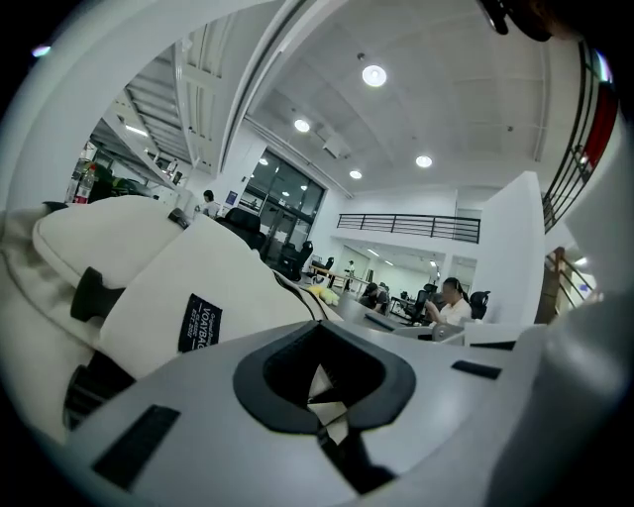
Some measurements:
camera range to point [424, 315]: 2.61 m
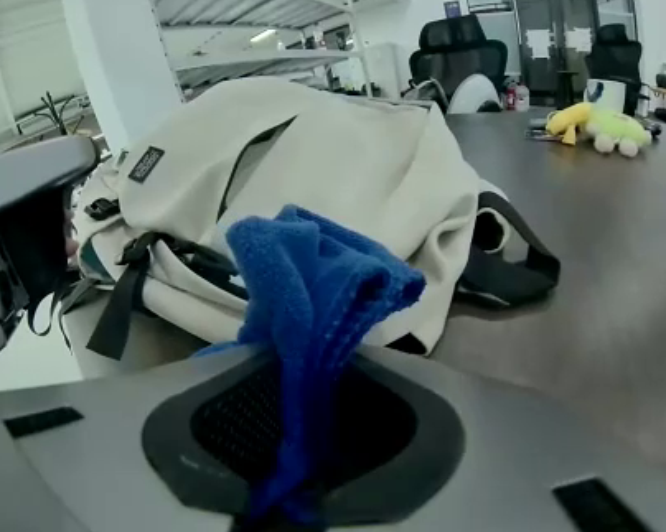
camera range to point [487, 48]: 0.79 m
